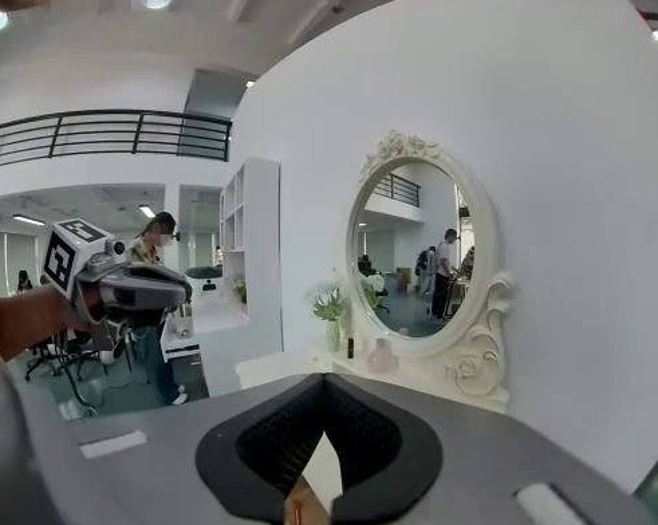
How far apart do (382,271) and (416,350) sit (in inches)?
11.67

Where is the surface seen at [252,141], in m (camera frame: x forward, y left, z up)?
(2.051, 0.871, 1.402)

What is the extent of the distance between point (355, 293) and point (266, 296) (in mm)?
845

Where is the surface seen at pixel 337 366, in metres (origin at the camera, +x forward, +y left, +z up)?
(0.712, -0.031, -0.394)

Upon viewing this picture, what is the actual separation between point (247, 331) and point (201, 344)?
32.2 cm

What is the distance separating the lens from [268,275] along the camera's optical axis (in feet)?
4.649

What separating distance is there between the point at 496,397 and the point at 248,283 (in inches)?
54.75

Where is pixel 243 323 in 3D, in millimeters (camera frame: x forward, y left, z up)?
(1353, 619, -438)

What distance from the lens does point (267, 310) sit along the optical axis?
4.639ft

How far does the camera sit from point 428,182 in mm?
554

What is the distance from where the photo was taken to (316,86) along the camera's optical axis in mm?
998

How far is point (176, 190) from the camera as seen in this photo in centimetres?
271.6

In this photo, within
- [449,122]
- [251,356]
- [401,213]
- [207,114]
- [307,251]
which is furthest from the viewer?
[207,114]

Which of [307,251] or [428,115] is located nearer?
[428,115]

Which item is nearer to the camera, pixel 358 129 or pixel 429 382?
pixel 429 382

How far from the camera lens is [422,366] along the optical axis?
1.780ft

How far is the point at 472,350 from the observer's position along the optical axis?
1.416 ft

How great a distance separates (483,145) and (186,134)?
14.357 feet

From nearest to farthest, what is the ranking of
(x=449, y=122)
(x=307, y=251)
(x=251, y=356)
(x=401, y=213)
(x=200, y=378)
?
(x=449, y=122) → (x=401, y=213) → (x=307, y=251) → (x=251, y=356) → (x=200, y=378)

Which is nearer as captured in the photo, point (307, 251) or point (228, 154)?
point (307, 251)

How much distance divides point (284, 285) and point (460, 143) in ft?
4.137

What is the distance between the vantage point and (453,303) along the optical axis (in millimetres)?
501

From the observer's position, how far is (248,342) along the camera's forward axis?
1.325 meters
